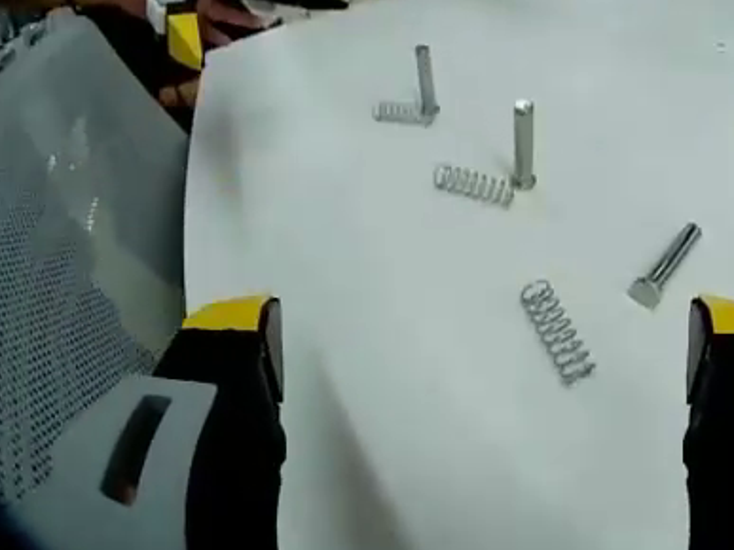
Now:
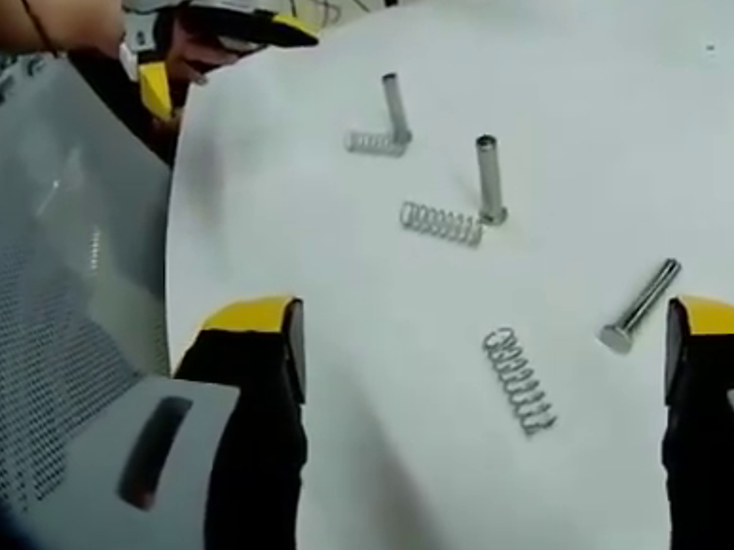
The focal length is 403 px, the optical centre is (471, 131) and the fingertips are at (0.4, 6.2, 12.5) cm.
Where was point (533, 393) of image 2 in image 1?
[572, 342]
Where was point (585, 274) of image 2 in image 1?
[612, 235]
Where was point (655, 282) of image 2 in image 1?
[678, 244]
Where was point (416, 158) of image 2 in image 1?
[441, 130]
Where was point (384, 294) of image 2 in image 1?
[418, 252]
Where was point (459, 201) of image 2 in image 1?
[491, 166]
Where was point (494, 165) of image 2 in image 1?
[528, 131]
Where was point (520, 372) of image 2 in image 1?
[558, 322]
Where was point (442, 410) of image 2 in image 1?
[481, 362]
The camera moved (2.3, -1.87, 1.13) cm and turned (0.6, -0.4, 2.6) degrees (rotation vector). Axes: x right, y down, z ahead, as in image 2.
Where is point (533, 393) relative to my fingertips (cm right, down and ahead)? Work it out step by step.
In image 1: (572, 342)
Lens distortion: significant, but it mostly cancels in the depth
Corrected for the turn = (572, 342) rotated by (-0.6, 0.4, -2.6) degrees = (585, 343)
Shift in x = 585 − 533 = 52 px
Pixels from centre = 585 − 471 = 114 px
Depth = (focal length × move right − pixels from centre × move ahead) / shift = (403 × 2.3 − 114 × 1.13) / 52 = (926.9 − 128.82) / 52 = 798.08 / 52 = 15.3 cm
Right of the camera ≈ 2.8 cm
Down from the camera ≈ 11.9 cm
From the fingertips = (right, down, depth) − fingertips = (2.8, 11.9, 15.3) − (0.4, 6.2, 12.5) = (2.4, 5.7, 2.8) cm
Between the fingers? no
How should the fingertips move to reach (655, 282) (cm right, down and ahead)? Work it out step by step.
In image 1: (678, 244)
Lens distortion: too large to triangulate
Depth ≈ 18.0 cm
Right of the camera ≈ 9.4 cm
Down from the camera ≈ 7.7 cm
From the fingertips = (right, down, depth) − fingertips = (9.4, 7.7, 18.0) − (0.4, 6.2, 12.5) = (9.0, 1.5, 5.5) cm
Between the fingers? no
